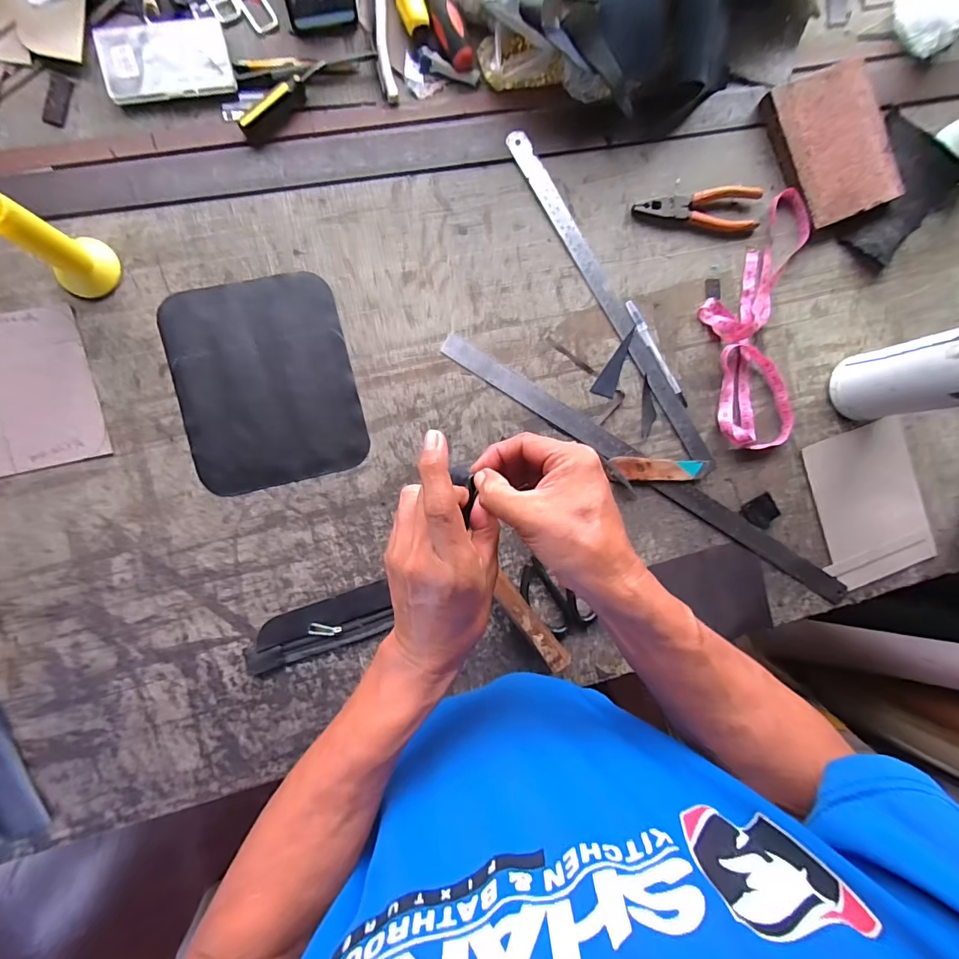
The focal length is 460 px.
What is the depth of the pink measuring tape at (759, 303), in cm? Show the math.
Edge pixels: (777, 193), (754, 451)
Actual size parallel to the image plane ≈ 32.9 cm
Size in the image = √((777 - 754)² + (451 - 193)²) = 259 px
Distance = focal length × actual size / size in the image = 460 × 32.9 / 259 = 58.4 cm
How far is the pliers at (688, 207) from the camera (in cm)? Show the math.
Edge pixels: (642, 201), (759, 200)
Actual size parallel to the image plane ≈ 14.6 cm
Size in the image = √((759 - 642)² + (201 - 200)²) = 117 px
Distance = focal length × actual size / size in the image = 460 × 14.6 / 117 = 57.4 cm
